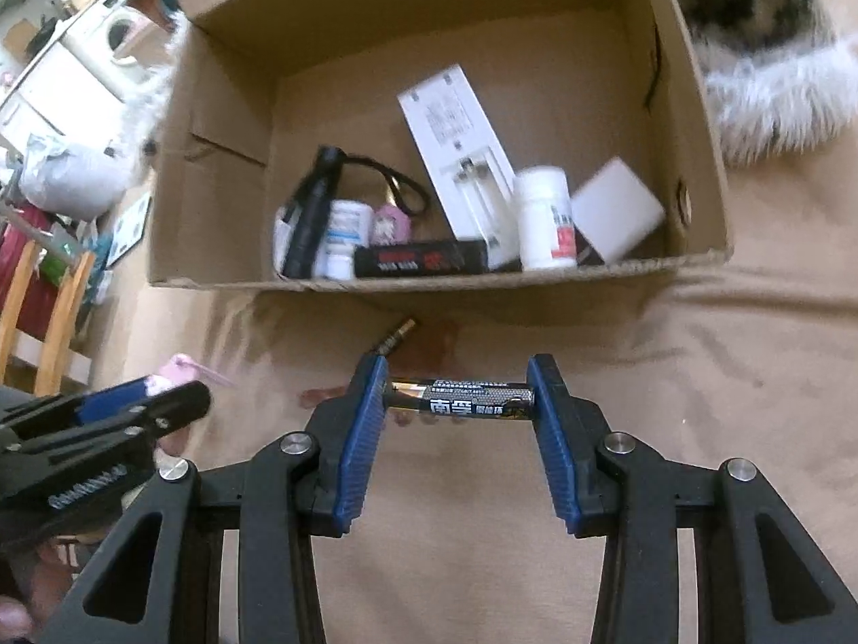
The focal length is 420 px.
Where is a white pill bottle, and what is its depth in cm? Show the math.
Location: (539, 195)
Edge pixels: (517, 221), (571, 214)
Apparent size = sqrt((571 - 517)^2 + (221 - 214)^2) = 54 px
Actual size ≈ 2.6 cm
Distance from the camera = focal length * actual size / apparent size = 420 * 2.6 / 54 = 20.2 cm
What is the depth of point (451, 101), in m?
0.234
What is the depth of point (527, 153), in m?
0.238
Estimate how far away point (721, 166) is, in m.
0.119
